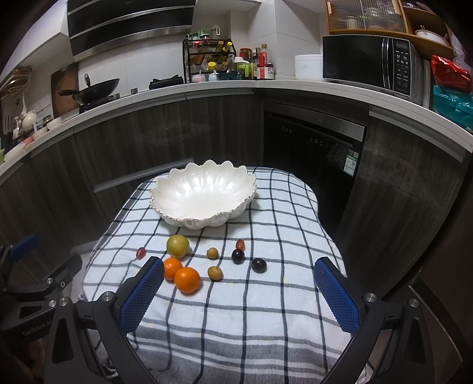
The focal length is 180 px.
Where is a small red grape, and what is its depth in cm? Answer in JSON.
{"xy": [141, 253], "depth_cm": 34.9}
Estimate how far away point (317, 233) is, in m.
0.388
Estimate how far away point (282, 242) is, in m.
0.378
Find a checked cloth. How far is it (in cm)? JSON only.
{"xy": [266, 310], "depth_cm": 25.7}
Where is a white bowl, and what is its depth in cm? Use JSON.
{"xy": [204, 192], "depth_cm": 54.9}
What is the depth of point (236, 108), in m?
0.867
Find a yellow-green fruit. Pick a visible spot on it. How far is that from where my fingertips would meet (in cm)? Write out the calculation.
Where the fingertips would meet: pixel (240, 253), depth ≈ 12.9 cm
Yellow-green fruit: pixel (177, 246), depth ≈ 33.4 cm
Forward = object depth - fingertip depth = 33.4 - 12.9 = 20.5 cm
Right of the fingertips ≈ -12.1 cm
Down from the fingertips ≈ 4.6 cm
Distance = √(forward² + right² + down²) = √(20.5² + (-12.1)² + 4.6²) = 24.2 cm
